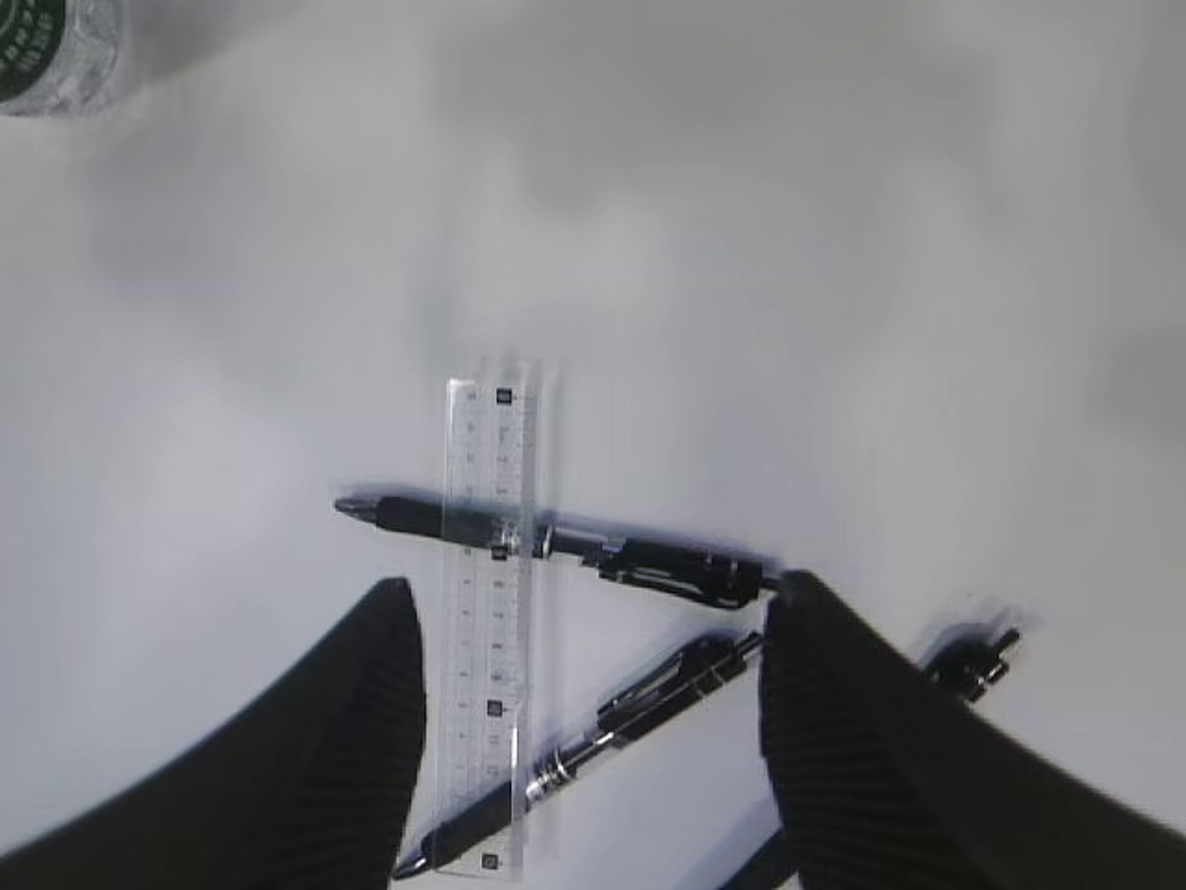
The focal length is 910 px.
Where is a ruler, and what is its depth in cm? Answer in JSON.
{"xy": [484, 746], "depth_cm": 30.3}
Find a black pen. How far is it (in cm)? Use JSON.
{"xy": [706, 575], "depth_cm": 27.8}
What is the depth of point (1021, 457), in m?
0.27
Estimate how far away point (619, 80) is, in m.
0.28
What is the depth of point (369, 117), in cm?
29.9
